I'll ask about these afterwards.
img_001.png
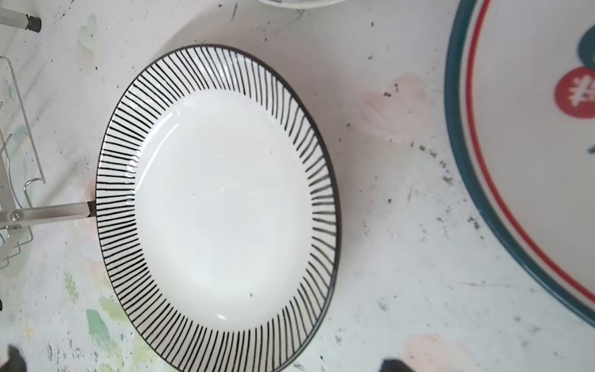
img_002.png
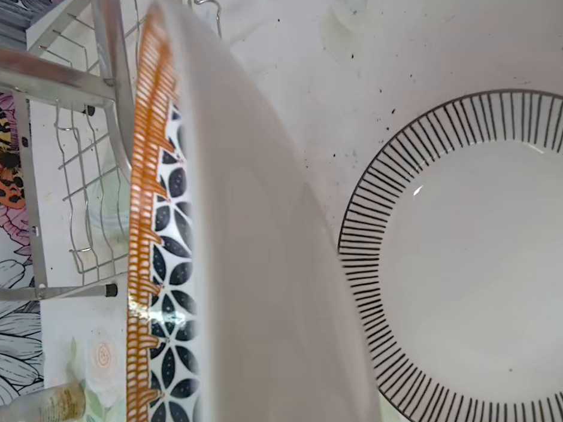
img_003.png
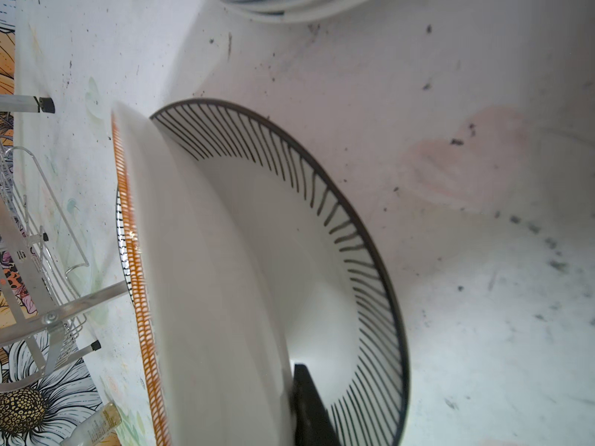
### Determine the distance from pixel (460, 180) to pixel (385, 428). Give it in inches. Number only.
3.6

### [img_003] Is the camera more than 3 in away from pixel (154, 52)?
Yes

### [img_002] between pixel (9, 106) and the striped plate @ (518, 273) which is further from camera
pixel (9, 106)

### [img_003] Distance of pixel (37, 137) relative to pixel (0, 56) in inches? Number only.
4.5

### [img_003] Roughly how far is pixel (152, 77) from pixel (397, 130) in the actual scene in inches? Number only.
6.7

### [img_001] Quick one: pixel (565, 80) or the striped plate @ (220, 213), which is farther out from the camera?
striped plate @ (220, 213)

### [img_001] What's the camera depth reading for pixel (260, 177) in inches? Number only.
9.5

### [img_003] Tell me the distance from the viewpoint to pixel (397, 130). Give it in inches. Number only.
4.1

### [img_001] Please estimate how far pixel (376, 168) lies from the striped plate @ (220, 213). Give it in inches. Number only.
4.3

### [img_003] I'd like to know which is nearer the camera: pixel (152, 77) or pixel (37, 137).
pixel (152, 77)

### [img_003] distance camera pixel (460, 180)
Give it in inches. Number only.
3.9

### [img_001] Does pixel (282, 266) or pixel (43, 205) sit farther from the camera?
pixel (43, 205)

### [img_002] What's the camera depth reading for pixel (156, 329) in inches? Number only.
7.6

